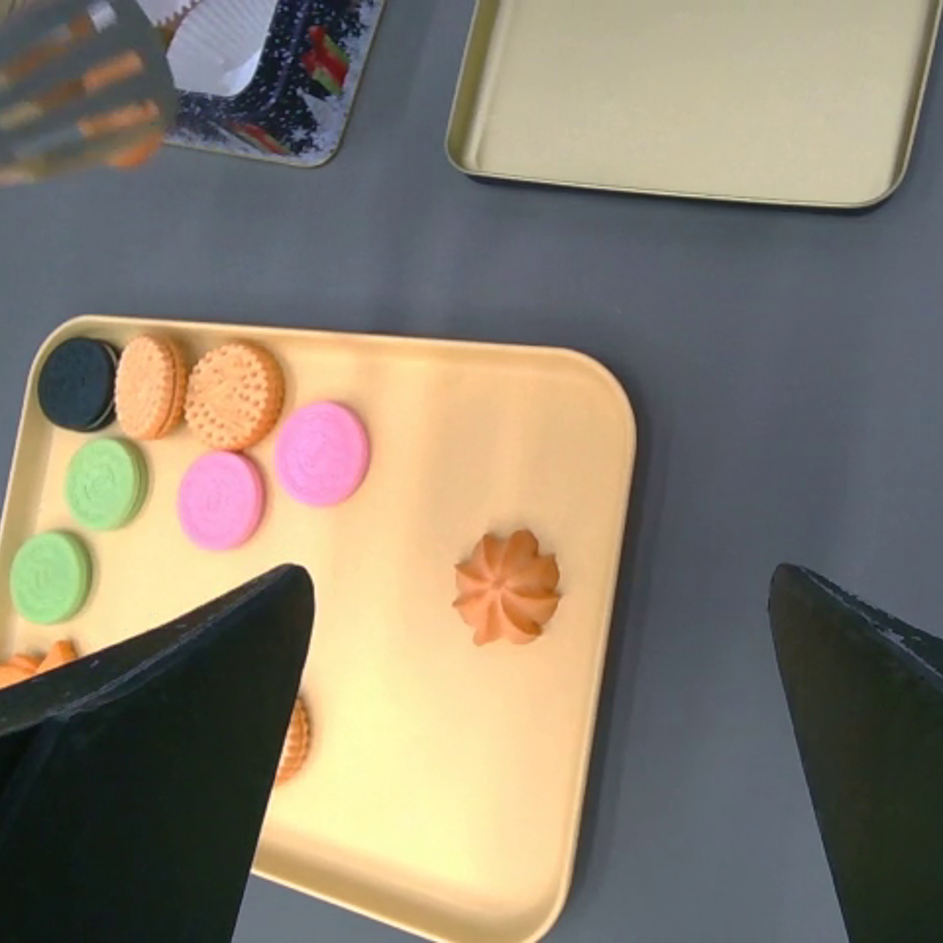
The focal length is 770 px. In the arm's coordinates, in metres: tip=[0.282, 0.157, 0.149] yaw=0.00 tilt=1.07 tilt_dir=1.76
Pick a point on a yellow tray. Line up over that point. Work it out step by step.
Yellow tray: pixel (429, 816)
Where the gripper would land: (668, 595)
Gap right in the picture ≈ -0.095 m
Gap up in the picture ≈ -0.084 m
Picture right, in the arm's axes = (cos(yaw), sin(yaw)) = (cos(0.00), sin(0.00)) = (1.000, 0.000)
Picture up, in the arm's axes = (-sin(yaw), cos(yaw)) = (0.000, 1.000)
Move = gap right × picture right + gap up × picture up = -0.095 × (1.000, 0.000) + (-0.084) × (0.000, 1.000) = (-0.095, -0.084) m
Goal = tip + move = (0.282, 0.157) + (-0.095, -0.084) = (0.187, 0.073) m
Distance to move = √((-0.095)² + (-0.084)²) = 0.127 m
Lined up before the move (within 0.02 m)? 0.127 ≥ 0.02, so no
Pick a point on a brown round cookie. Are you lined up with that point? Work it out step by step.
Brown round cookie: pixel (236, 378)
Where the gripper would land: (668, 595)
Gap right in the picture ≈ -0.183 m
Gap up in the picture ≈ 0.092 m
Picture right, in the arm's axes = (cos(yaw), sin(yaw)) = (cos(0.00), sin(0.00)) = (1.000, 0.000)
Picture up, in the arm's axes = (-sin(yaw), cos(yaw)) = (0.000, 1.000)
Move = gap right × picture right + gap up × picture up = -0.183 × (1.000, 0.000) + 0.092 × (0.000, 1.000) = (-0.183, 0.092) m
Goal = tip + move = (0.282, 0.157) + (-0.183, 0.092) = (0.099, 0.249) m
Distance to move = √((-0.183)² + 0.092²) = 0.205 m
Lined up (within 0.02 m)? 0.205 ≥ 0.02, so no
